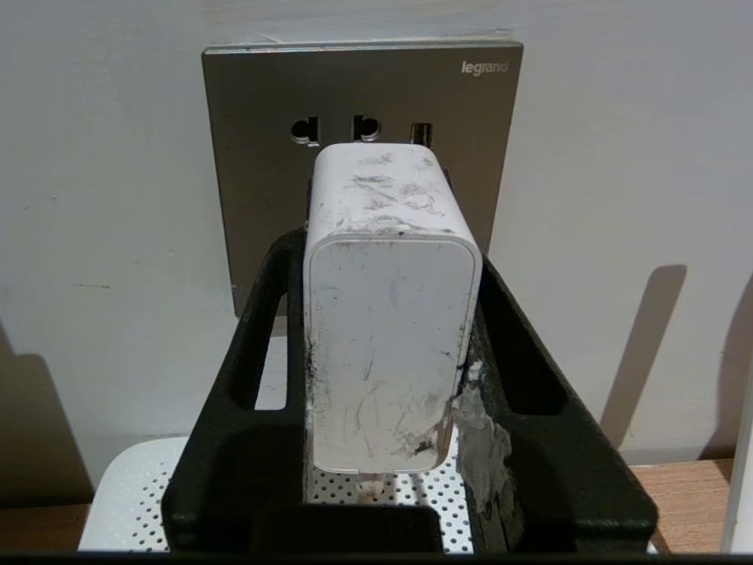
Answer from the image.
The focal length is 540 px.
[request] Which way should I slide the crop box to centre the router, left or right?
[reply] Left
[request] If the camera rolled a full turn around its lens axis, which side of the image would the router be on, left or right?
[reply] Left
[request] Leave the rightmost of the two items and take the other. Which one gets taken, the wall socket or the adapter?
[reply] The wall socket
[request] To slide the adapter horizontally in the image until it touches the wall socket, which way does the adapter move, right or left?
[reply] Left
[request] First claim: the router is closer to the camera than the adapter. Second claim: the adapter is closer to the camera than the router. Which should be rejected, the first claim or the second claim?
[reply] The first claim
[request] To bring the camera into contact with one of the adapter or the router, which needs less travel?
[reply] The adapter
